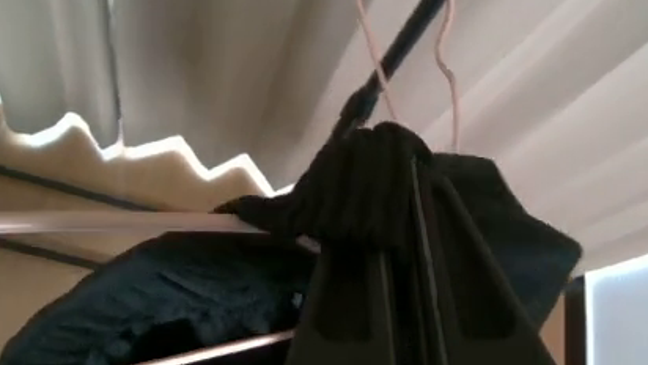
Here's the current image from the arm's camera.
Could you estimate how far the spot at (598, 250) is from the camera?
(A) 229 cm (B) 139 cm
B
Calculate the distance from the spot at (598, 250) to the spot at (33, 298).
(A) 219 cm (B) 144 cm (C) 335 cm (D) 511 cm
B
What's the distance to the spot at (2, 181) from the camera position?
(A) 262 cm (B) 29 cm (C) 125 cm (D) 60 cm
C
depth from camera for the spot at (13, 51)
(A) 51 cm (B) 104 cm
B
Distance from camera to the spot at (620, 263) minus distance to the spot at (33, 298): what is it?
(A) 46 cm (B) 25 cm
B
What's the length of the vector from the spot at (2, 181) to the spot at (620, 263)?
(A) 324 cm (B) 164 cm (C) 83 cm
B
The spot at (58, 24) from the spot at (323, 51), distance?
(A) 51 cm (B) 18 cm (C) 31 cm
A
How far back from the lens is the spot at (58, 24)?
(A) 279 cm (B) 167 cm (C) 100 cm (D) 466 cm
C
